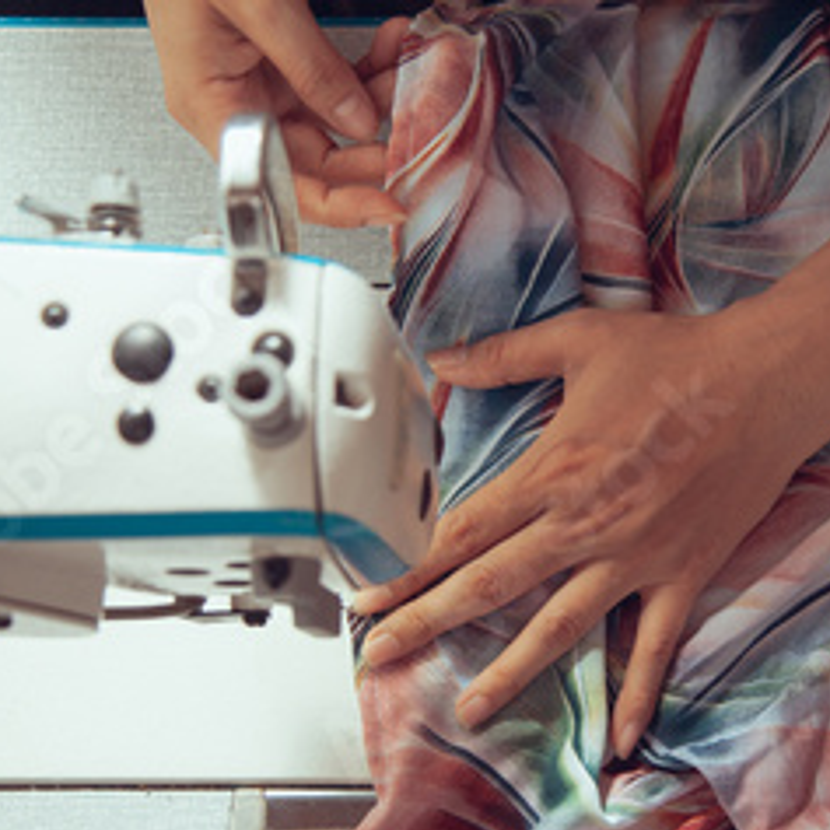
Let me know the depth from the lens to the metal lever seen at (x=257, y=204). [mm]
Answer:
It's roughly 819 mm from the lens.
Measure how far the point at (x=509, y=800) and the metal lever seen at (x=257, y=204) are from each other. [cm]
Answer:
33 cm
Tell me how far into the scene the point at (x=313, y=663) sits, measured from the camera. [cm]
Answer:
113 cm from the camera.
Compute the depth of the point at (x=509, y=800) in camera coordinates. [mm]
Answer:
1043 mm.
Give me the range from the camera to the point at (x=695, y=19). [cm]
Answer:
It's about 108 cm away.
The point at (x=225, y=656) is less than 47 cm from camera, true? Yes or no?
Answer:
no
